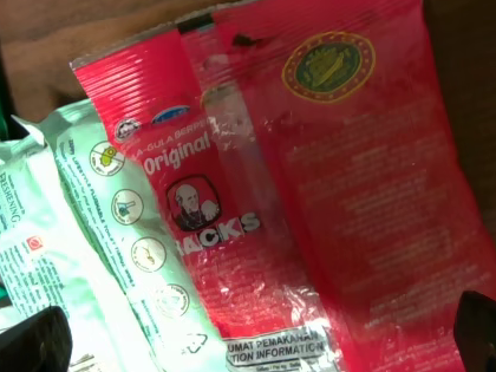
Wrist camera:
1. What is the depth gap between the gripper fingertips and the red packet at pixel (268, 102), along the approach direction only? Measure in centimetres. No need to be exact.
5
2. Which horizontal and vertical shift centers the end effector on the red packet at pixel (268, 102)? Measure in centimetres. No need to be exact.
right: 0, up: 5
3. how far ahead of the gripper tips is the long green package at pixel (56, 273) along its axis
Measure in centimetres. No need to be exact.
5
4. Side offset from my fingertips to the long green package at pixel (56, 273)? Measure in centimetres. No need to be exact.
left: 8
